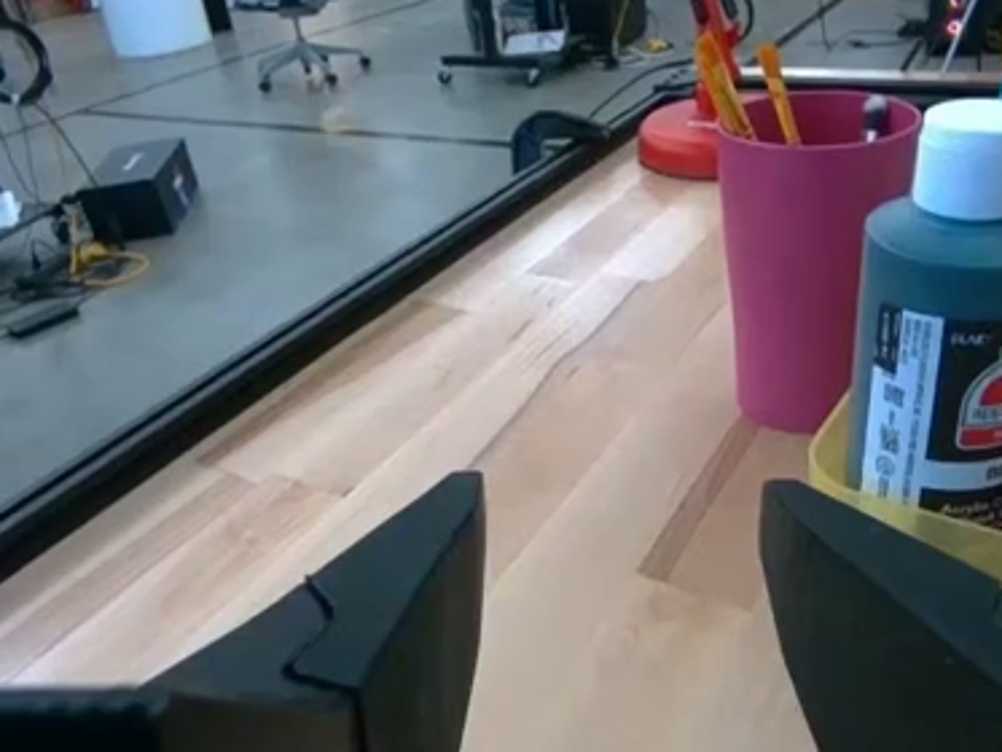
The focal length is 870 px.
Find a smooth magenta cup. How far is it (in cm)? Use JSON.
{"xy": [812, 251], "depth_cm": 32.5}
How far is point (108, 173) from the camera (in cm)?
269.3
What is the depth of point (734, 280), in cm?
35.9
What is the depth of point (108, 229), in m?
2.677
